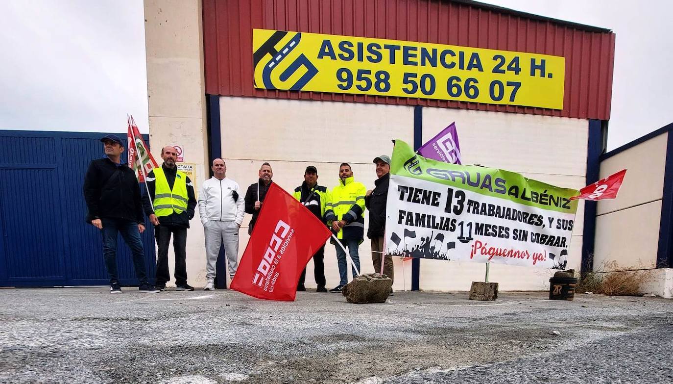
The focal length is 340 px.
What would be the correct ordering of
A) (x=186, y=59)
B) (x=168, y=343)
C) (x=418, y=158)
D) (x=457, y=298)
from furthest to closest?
1. (x=186, y=59)
2. (x=457, y=298)
3. (x=418, y=158)
4. (x=168, y=343)

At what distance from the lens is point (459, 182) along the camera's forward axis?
13.3 ft

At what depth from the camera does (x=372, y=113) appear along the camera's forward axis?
6.40 metres

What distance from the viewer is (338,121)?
6309 millimetres

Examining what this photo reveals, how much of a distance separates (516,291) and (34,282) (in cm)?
895

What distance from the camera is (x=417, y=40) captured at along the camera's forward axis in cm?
653

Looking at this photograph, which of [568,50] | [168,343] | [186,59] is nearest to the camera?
[168,343]

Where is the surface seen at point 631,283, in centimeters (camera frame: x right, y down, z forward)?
(505, 157, 574)

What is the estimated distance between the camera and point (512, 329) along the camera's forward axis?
238 cm

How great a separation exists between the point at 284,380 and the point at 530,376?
1.05 metres

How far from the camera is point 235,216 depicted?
484 cm

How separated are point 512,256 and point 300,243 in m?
2.71

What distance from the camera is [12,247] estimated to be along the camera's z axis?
585cm

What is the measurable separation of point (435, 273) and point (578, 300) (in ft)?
7.65

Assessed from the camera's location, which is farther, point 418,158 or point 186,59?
point 186,59

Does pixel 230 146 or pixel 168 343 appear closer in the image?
pixel 168 343

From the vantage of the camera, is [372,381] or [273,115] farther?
[273,115]

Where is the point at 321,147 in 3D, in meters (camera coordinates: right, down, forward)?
(-0.28, -0.82, 6.26)

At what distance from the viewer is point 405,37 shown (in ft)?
21.3

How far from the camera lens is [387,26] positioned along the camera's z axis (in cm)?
643

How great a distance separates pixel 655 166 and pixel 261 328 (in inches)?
284

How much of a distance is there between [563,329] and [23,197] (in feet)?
26.1

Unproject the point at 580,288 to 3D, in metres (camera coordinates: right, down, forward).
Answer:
(4.70, 1.85, 6.45)
